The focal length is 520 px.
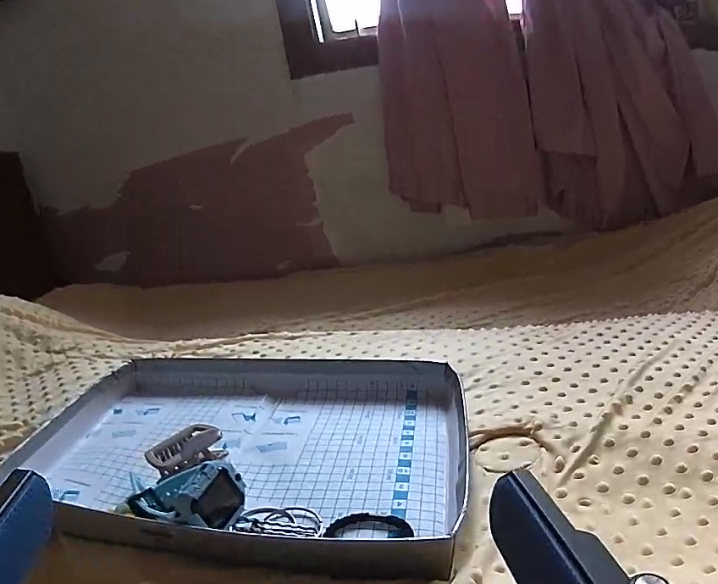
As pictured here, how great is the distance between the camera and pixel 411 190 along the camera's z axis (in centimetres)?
121.3

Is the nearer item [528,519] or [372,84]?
[528,519]

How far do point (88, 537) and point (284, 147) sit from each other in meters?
1.12

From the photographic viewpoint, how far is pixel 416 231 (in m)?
1.28

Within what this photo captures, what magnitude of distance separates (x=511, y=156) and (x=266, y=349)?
790mm

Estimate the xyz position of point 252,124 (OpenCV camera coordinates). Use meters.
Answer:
(-0.260, -0.434, 1.272)

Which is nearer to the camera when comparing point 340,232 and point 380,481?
point 380,481

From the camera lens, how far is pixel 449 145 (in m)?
1.15

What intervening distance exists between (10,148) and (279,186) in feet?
2.76

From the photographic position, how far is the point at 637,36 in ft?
3.43

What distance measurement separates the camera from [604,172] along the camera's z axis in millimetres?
1136

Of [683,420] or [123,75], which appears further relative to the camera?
[123,75]

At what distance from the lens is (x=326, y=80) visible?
48.33 inches

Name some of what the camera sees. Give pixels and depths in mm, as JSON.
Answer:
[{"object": "tray", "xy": [263, 551], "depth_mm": 267}, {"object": "watch", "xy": [204, 496], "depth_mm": 288}]

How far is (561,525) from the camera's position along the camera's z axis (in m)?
0.09

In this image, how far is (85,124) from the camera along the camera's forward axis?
4.284 feet

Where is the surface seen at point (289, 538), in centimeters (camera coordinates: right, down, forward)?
(-3.5, 13.5, 26.2)

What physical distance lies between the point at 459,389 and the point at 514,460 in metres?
0.09
